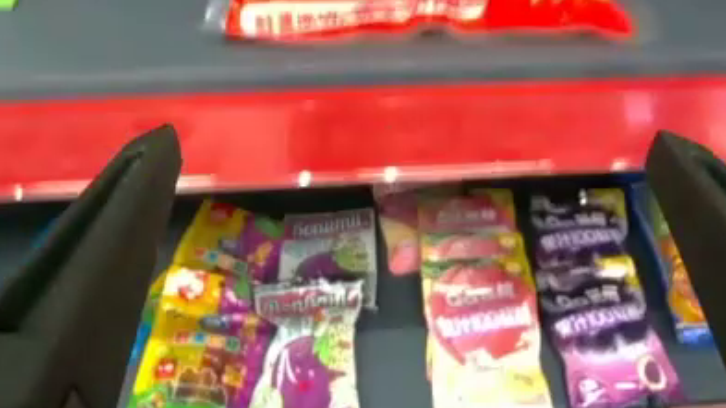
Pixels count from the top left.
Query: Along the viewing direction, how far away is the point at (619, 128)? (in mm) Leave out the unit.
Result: 252
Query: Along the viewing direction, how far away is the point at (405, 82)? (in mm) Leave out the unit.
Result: 246
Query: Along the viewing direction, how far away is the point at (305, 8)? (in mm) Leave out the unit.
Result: 254
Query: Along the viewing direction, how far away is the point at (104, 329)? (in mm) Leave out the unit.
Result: 89
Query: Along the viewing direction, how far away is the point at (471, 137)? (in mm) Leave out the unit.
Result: 250
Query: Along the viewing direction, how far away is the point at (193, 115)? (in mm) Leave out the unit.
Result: 242
